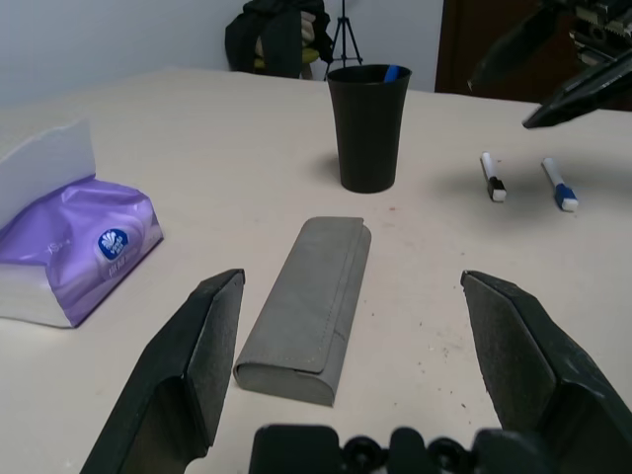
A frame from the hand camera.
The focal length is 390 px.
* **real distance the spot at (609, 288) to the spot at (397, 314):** 15.0 centimetres
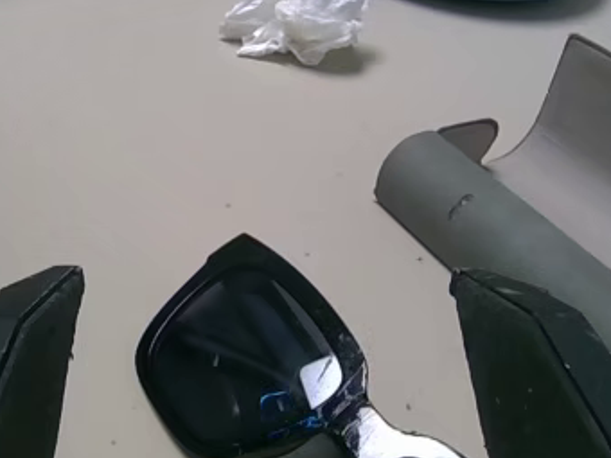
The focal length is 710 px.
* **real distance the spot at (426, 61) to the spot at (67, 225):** 20.3 centimetres
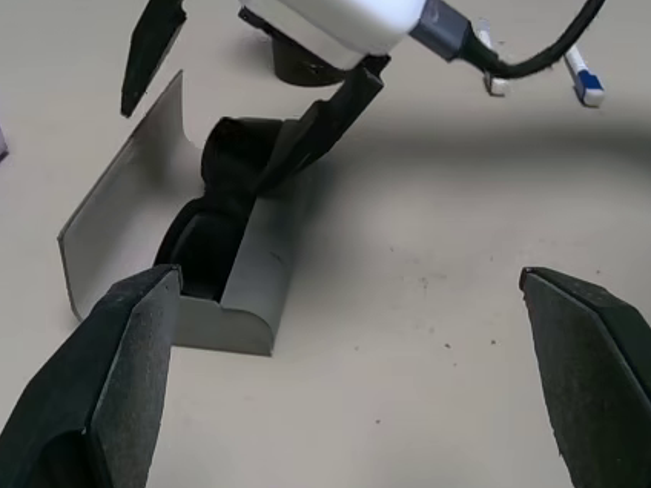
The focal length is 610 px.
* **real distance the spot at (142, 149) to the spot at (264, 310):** 10.8 centimetres
